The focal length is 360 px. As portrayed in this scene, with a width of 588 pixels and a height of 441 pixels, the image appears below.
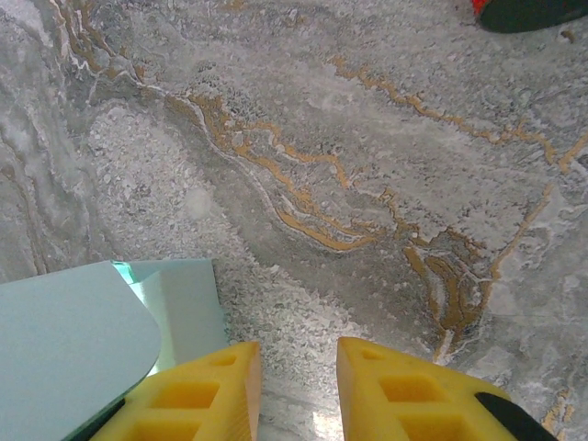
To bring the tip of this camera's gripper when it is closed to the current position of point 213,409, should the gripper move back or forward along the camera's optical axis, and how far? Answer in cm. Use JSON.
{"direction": "back", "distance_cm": 3.3}

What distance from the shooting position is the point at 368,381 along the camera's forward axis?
0.07m

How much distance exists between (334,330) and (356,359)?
0.04m

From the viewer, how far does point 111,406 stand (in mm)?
61

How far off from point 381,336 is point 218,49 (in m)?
0.12

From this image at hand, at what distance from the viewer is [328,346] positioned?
0.394ft

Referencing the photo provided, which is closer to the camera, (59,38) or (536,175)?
(536,175)

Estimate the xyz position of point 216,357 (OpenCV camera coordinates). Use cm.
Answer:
(-1.8, 3.1, 8.1)

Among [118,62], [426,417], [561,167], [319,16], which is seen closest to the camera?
[426,417]

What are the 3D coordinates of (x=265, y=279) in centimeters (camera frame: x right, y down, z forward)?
(-1.0, 2.1, 12.8)

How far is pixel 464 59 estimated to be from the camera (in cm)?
10.3

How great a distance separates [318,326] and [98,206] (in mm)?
108

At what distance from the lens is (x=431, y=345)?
10.8cm

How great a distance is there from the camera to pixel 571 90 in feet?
0.31

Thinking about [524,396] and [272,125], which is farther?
[272,125]

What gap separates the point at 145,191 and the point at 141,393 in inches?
3.83

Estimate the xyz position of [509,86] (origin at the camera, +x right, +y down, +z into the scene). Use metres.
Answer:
(0.060, -0.037, 0.099)

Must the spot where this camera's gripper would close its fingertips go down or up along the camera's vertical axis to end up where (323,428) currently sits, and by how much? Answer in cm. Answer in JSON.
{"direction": "down", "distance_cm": 3.5}

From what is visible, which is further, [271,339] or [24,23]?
[24,23]

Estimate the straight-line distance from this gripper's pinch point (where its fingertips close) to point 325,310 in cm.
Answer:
2.9

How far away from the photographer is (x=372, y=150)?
0.11 meters

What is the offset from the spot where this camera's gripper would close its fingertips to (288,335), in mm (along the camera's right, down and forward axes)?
(-3, 5, 32)

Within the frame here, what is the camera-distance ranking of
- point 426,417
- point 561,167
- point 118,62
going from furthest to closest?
point 118,62
point 561,167
point 426,417

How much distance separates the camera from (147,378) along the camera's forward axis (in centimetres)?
7.1

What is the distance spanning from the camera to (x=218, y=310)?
13.3 centimetres

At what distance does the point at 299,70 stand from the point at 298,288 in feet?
0.24

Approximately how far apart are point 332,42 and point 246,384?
10.4cm
